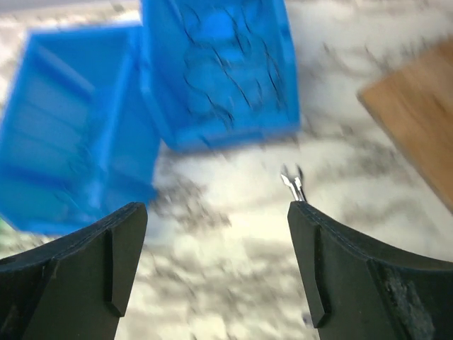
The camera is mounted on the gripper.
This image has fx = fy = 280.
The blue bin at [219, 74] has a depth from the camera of 38.2 cm.
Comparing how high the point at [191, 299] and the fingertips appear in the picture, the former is lower.
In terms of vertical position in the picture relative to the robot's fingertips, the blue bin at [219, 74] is further up.
